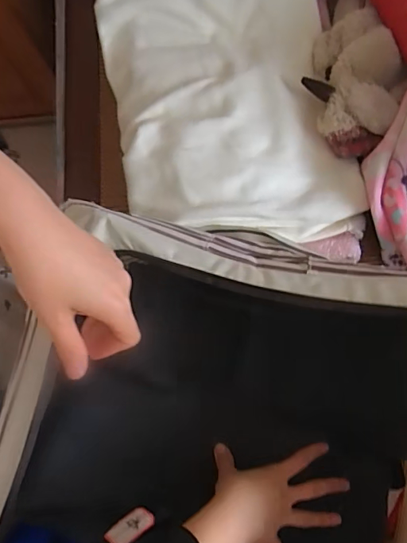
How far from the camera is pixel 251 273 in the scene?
16.61 inches

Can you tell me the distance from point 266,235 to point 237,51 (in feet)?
1.33

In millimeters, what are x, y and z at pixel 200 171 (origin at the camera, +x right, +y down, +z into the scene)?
(-1, -144, 672)

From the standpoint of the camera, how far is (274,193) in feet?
2.22

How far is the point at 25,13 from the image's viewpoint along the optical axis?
1.08 m

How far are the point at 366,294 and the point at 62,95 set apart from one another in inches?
30.18

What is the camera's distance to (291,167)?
2.204ft

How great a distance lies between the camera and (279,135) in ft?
2.31

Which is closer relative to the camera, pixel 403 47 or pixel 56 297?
pixel 56 297

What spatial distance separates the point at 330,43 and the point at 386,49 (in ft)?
0.34

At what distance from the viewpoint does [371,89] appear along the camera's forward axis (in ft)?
2.17

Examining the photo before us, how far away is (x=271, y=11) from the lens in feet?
2.61

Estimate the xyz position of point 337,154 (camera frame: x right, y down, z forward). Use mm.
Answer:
(215, -184, 700)

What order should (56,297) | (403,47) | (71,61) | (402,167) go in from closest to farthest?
1. (56,297)
2. (402,167)
3. (403,47)
4. (71,61)

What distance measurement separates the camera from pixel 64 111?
3.039 ft

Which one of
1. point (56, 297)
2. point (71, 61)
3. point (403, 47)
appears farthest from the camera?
point (71, 61)

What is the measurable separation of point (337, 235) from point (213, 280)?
0.34 m

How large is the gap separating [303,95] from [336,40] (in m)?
0.12

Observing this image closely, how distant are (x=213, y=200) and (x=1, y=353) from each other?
356mm

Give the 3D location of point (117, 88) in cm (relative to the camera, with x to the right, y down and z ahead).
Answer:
(-13.1, -28.7, 74.9)

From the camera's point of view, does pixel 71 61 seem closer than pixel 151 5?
No

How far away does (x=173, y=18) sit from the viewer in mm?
753
